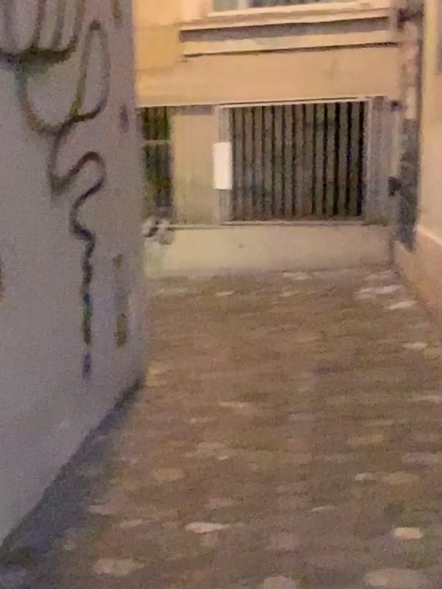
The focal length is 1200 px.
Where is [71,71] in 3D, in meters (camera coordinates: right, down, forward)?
(-0.43, -0.63, 3.48)

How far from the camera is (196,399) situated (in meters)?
3.98

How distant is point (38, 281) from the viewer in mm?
3194

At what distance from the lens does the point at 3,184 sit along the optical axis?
293cm

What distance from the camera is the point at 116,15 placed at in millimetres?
3898

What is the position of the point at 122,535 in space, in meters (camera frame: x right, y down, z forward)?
(-0.24, 0.60, 2.97)

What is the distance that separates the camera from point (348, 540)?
293 cm

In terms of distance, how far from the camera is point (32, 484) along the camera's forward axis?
3129 millimetres

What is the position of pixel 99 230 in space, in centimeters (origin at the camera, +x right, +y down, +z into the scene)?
(-37, -20, 370)

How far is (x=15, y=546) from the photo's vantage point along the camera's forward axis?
2.89m

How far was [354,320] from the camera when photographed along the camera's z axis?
16.2 feet

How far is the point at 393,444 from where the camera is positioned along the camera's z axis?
352 centimetres
